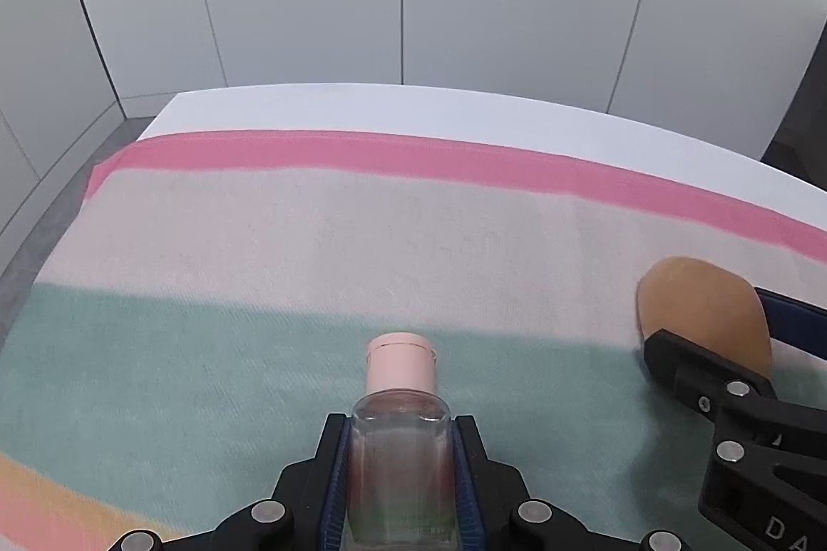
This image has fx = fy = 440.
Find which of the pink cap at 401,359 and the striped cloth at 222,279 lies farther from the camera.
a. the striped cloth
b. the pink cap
a

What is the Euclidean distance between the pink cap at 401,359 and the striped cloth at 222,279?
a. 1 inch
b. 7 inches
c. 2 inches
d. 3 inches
d

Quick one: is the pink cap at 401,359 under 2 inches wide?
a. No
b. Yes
b

